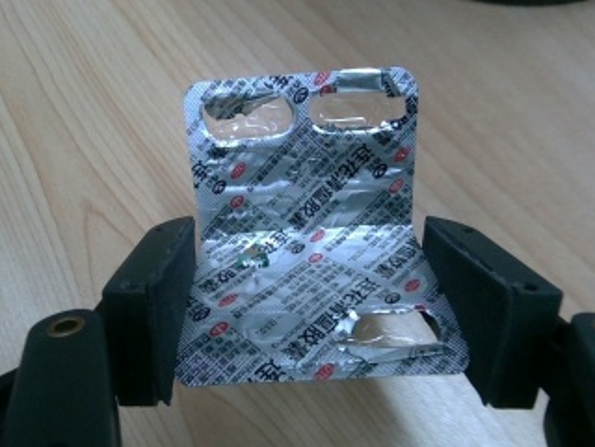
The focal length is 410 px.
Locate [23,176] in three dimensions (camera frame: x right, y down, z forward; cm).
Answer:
(-11.0, -1.9, 15.4)

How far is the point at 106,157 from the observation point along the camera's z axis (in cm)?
15.8

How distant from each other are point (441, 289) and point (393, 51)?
127mm

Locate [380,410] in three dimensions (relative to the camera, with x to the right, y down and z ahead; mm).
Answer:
(25, 57, 125)

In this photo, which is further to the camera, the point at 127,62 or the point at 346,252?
the point at 127,62

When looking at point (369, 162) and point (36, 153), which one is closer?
point (369, 162)

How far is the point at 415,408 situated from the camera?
125 millimetres

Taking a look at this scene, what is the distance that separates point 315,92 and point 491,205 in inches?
3.58

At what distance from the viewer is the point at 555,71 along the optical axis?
0.177 meters

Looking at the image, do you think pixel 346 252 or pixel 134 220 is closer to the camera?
pixel 346 252

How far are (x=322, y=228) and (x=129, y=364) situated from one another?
5.4 centimetres

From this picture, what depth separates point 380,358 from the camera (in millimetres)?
80

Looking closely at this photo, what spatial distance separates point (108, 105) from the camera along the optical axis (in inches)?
6.59

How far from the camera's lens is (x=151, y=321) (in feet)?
0.214

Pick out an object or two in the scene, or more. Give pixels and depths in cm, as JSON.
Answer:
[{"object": "silver foil blister pack", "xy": [302, 187], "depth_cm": 9.8}]

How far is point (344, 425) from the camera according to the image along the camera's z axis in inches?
4.84

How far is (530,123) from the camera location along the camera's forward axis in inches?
6.55

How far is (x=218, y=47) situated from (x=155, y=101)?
0.039 m
